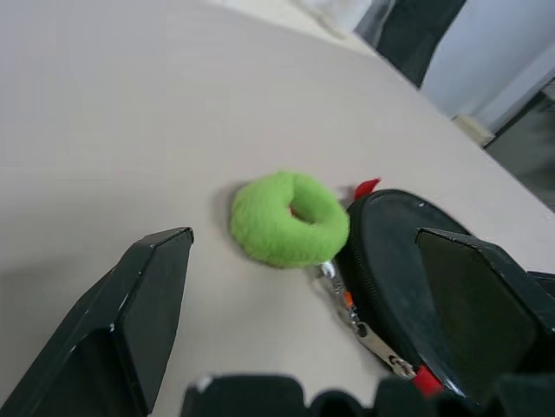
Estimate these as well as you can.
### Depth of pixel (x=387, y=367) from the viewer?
About 6.7 in.

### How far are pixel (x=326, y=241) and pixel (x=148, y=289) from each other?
About 4.6 in.

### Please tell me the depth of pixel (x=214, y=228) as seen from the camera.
About 6.7 in.

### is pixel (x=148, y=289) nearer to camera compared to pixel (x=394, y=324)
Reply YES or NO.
YES.

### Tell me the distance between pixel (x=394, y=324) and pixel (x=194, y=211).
About 4.5 in.

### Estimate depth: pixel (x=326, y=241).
About 6.9 in.

